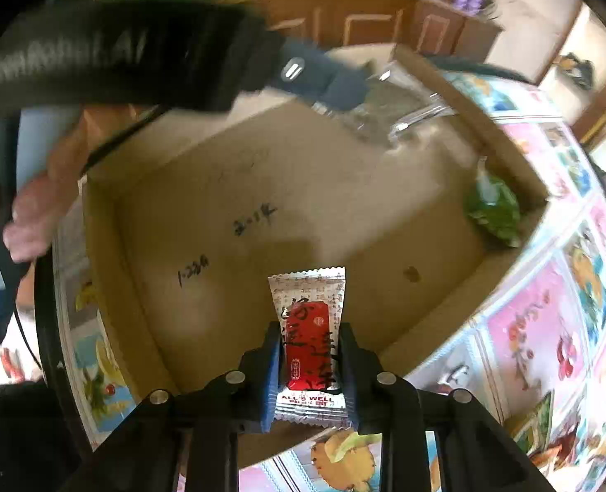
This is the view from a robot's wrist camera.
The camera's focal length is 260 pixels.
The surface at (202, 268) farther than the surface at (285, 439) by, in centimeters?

5.4 centimeters

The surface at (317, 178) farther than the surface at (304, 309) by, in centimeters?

4.6 centimeters

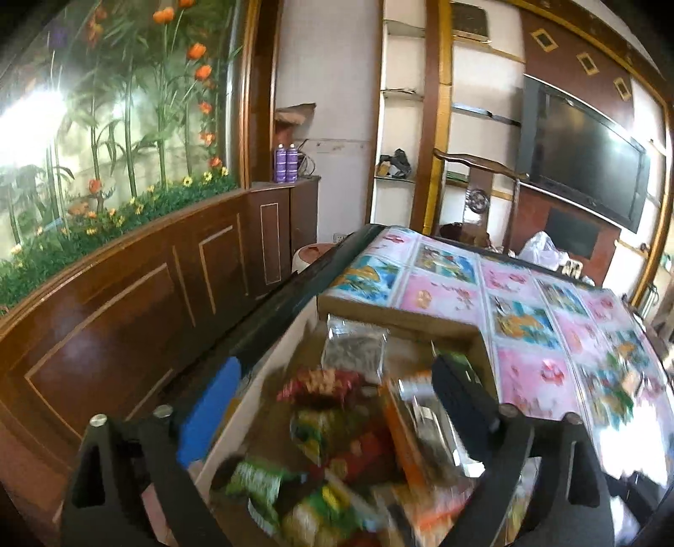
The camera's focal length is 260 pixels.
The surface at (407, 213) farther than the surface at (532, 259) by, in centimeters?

36.7 centimeters

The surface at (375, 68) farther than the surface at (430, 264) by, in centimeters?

57.2 centimeters

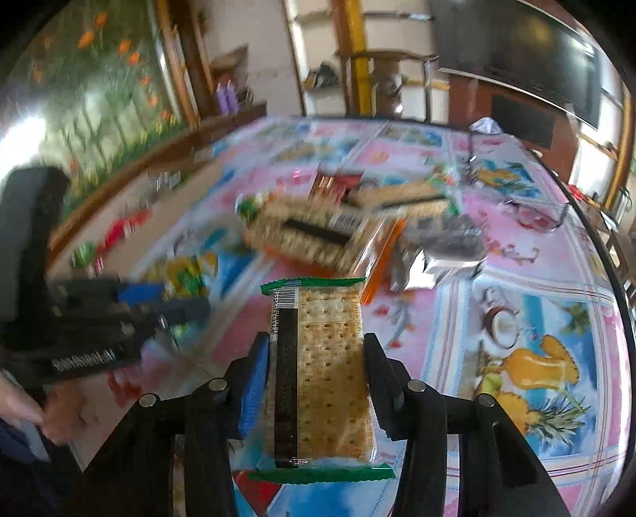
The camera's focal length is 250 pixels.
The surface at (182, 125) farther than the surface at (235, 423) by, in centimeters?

104.7 centimeters

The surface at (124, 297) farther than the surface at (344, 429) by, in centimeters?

6.3 centimeters

